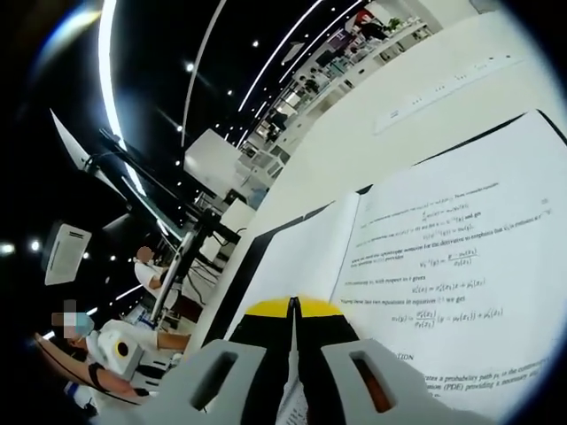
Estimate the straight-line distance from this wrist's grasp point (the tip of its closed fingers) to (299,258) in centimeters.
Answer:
7.1

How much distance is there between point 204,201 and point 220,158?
1354 millimetres

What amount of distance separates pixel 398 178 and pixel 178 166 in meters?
5.25

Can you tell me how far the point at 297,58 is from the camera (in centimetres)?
408.7

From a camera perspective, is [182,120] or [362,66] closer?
[362,66]

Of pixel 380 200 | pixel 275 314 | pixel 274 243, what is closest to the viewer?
pixel 275 314

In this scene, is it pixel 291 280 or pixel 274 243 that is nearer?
pixel 291 280

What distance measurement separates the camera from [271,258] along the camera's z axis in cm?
26.4

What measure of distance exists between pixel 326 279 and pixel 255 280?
0.15 meters

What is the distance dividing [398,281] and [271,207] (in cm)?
39.1

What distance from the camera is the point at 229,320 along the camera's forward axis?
245 mm

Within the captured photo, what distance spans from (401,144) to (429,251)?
0.14 m

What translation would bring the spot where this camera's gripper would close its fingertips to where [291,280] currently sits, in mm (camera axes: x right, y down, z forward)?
(-3, 3, 55)

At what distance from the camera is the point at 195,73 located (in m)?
2.08

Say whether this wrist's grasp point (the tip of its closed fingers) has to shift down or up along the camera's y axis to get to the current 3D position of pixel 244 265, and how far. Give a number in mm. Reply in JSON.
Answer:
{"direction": "down", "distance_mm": 34}

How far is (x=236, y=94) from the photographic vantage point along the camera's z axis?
402.9 centimetres

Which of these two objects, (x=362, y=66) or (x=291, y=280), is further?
(x=362, y=66)

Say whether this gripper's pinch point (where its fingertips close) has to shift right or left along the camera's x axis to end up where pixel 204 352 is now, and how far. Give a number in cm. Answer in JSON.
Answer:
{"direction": "left", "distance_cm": 3.5}

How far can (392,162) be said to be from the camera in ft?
0.54

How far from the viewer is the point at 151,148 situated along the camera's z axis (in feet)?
9.48

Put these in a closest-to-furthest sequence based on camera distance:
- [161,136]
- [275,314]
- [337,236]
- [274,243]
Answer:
1. [275,314]
2. [337,236]
3. [274,243]
4. [161,136]

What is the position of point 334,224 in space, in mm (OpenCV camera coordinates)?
(42, 8, 176)

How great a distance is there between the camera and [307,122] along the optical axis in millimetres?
2283

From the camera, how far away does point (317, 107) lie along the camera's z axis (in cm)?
236.3

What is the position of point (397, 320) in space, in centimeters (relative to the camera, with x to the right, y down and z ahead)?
(5.2, 5.1, 7.0)

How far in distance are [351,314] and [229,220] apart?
6.218 ft

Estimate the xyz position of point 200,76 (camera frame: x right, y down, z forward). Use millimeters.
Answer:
(-1754, -2729, 2572)
